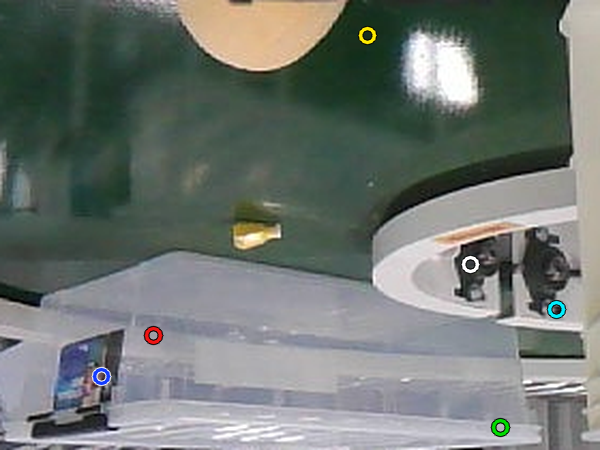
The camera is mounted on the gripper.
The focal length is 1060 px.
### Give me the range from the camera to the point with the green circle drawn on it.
134.8 centimetres

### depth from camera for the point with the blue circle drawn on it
114.7 centimetres

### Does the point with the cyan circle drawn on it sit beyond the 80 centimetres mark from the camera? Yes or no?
yes

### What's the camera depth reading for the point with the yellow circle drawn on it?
59.3 centimetres

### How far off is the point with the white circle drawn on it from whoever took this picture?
119.0 centimetres

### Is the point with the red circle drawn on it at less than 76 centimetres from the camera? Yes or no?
no

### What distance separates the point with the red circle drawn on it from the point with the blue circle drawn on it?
8.9 centimetres

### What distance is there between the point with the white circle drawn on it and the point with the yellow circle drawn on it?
63.5 centimetres

